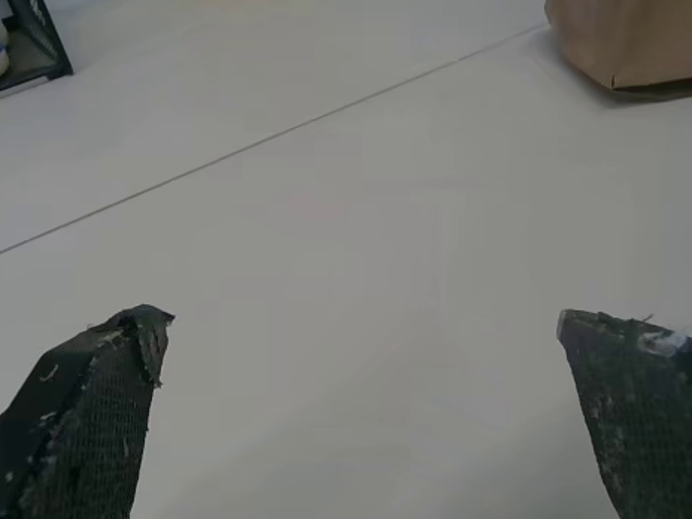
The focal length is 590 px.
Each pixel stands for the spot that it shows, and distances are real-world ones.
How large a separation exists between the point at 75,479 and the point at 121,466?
14 mm

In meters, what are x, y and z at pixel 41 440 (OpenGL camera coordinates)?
(-0.032, -0.019, -0.060)

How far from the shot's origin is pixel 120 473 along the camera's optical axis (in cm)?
7.8

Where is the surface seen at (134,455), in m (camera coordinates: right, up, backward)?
(-0.031, -0.029, -0.085)

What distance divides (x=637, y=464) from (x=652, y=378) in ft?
0.04

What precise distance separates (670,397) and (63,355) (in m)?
0.08

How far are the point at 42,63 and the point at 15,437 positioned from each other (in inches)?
18.94

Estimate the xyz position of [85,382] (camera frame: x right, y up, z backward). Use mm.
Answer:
(-31, -15, -69)

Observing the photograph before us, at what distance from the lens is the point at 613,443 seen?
8.5 cm

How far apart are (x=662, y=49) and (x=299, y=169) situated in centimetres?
17.6

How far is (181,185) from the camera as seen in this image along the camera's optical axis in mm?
289

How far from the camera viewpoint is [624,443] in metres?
0.08

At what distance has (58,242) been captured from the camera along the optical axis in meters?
0.27

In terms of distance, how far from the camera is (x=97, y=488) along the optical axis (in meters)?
0.07

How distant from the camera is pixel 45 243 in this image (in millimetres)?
266

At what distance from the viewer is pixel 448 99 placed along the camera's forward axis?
327 mm

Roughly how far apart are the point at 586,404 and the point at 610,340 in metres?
0.01

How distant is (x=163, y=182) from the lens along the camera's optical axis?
295 mm
